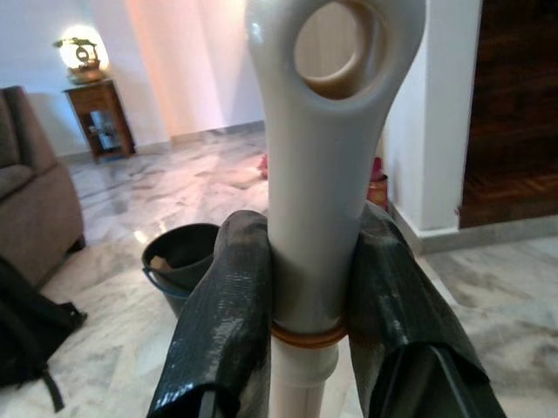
please estimate depth for the spot at (296, 118)
(Unit: mm) Digits only. Answer: 61
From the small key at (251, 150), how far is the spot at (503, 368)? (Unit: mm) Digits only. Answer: not found
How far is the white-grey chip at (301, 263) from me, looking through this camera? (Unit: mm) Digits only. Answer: white-grey chip not visible
Locate the white broom handle and estimate the distance from the camera (mm). Answer: (318, 173), 65 millimetres
